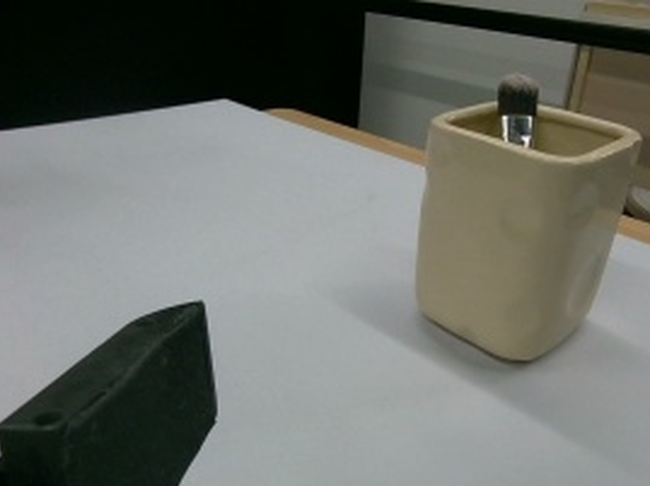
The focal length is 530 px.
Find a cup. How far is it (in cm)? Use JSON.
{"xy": [520, 209], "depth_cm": 21.5}
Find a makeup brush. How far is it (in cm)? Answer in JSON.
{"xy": [518, 88], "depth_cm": 27.0}
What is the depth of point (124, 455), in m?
0.066
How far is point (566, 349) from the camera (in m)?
0.275
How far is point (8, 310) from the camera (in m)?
0.271
